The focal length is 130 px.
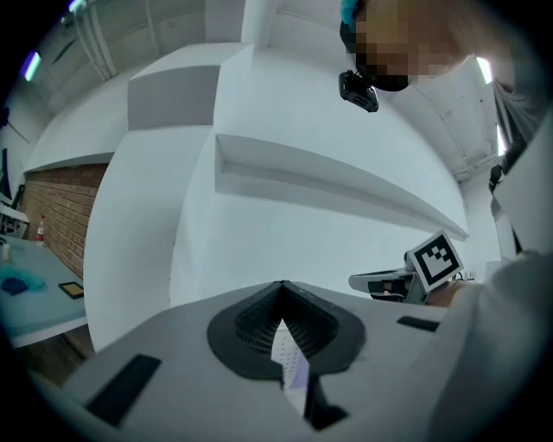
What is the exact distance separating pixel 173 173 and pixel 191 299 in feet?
1.25

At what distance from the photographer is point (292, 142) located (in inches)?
16.66

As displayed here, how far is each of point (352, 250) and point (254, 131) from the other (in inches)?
25.47

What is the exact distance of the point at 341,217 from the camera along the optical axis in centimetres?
58.7

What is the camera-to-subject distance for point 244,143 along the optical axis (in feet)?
1.37

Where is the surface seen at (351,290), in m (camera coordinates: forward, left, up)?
(0.513, -0.336, -0.333)

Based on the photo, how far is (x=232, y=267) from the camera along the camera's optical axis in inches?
17.34

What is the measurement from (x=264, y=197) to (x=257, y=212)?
0.243ft

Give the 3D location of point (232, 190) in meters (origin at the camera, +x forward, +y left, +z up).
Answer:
(0.506, 0.185, 0.116)

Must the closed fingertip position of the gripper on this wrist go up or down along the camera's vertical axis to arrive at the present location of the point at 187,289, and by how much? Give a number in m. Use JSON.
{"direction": "down", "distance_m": 0.152}

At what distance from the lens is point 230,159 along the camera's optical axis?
1.664 feet

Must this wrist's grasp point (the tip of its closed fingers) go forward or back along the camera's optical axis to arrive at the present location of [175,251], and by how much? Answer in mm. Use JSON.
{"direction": "forward", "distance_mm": 145}

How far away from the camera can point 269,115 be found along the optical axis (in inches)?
17.17

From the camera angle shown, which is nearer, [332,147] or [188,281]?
[188,281]

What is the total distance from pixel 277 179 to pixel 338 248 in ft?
1.34

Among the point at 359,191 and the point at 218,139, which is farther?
the point at 359,191

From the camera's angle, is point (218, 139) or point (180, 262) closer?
point (180, 262)

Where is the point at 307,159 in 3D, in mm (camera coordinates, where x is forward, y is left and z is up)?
(475, -111, 232)

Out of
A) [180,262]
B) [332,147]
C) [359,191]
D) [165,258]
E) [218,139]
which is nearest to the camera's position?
[165,258]

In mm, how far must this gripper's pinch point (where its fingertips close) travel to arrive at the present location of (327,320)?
59

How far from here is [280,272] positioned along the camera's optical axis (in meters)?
0.47

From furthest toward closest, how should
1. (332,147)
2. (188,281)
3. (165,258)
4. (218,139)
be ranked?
(332,147) > (218,139) > (188,281) > (165,258)

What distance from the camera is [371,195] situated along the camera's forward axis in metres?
0.67

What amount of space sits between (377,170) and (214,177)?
70.9 centimetres

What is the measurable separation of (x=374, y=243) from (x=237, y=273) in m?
0.69

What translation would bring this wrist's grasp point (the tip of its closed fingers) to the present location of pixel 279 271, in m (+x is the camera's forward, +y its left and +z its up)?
(0.362, 0.004, -0.146)

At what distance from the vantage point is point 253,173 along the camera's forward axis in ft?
1.77
